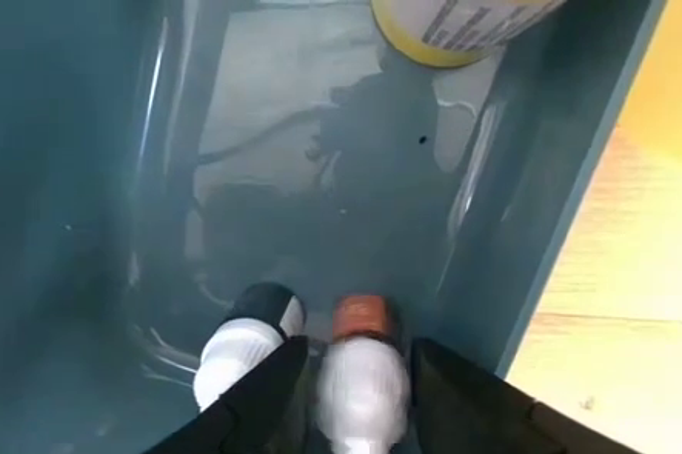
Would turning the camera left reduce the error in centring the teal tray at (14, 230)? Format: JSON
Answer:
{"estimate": "yes"}
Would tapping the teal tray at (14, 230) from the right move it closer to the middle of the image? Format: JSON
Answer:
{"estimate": "no"}
